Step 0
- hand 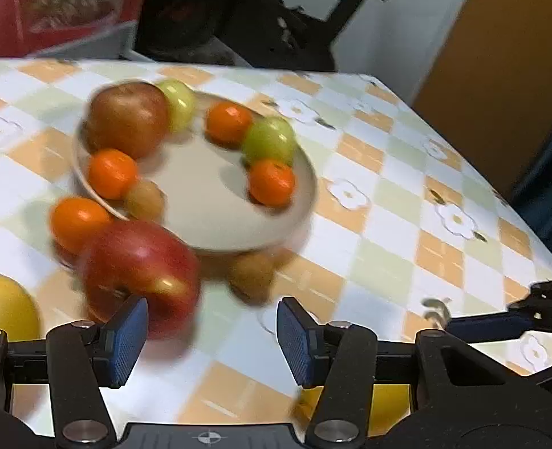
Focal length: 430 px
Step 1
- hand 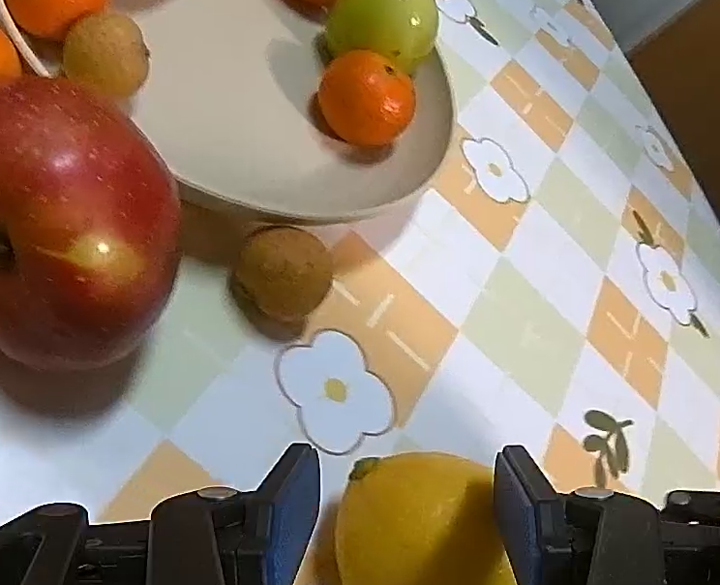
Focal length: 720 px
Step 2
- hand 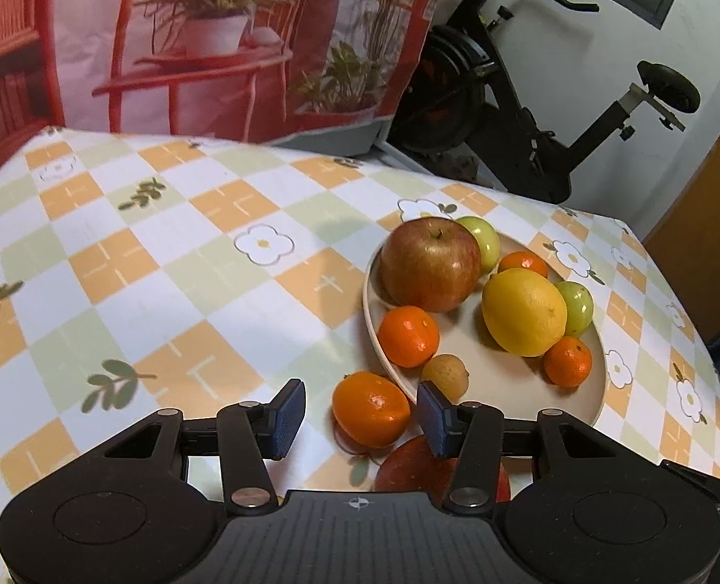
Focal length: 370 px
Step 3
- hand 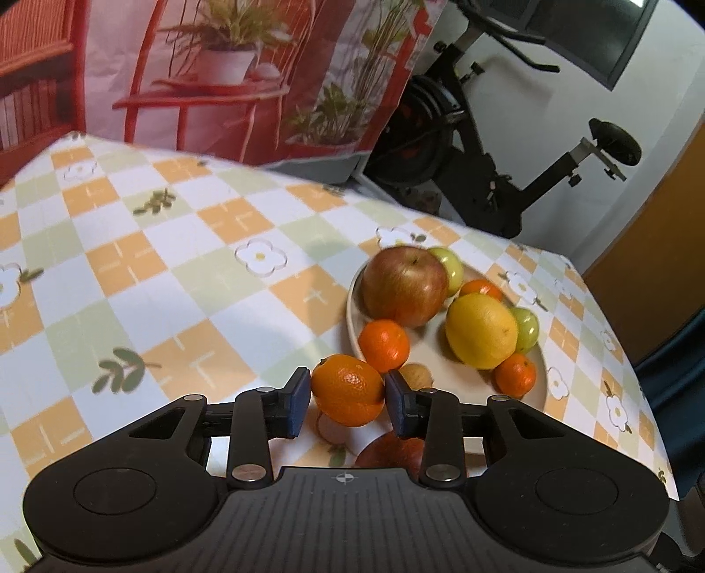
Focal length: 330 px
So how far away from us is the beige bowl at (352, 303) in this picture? About 23.5 centimetres from the camera.
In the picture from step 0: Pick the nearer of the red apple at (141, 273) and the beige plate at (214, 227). Closer: the red apple
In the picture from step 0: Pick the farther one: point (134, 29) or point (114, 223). Point (134, 29) is farther.
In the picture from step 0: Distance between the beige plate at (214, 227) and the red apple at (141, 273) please ~11.2 centimetres
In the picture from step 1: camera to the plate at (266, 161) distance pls Maybe 24.3 centimetres.
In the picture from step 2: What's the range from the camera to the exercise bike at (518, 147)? Roughly 107.0 centimetres.
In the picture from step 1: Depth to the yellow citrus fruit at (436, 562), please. Close to 14.8 centimetres.
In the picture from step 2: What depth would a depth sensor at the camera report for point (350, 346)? It's roughly 22.8 centimetres from the lens.
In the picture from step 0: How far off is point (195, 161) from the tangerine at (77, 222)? About 13.8 centimetres apart.
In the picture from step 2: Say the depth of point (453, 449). Depth: 10.2 centimetres.
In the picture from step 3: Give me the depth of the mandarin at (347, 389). It's roughly 14.3 centimetres from the lens.
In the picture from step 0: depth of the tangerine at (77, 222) Estimated at 23.3 centimetres.
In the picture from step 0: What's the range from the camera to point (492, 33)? Estimated at 75.5 centimetres.
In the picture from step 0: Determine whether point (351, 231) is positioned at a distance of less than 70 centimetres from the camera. Yes
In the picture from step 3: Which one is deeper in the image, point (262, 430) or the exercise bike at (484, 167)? The exercise bike at (484, 167) is deeper.
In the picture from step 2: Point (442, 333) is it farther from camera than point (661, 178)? No
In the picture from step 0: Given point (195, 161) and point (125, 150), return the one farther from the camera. Point (195, 161) is further.
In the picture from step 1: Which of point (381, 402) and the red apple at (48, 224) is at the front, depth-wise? The red apple at (48, 224) is the nearer one.
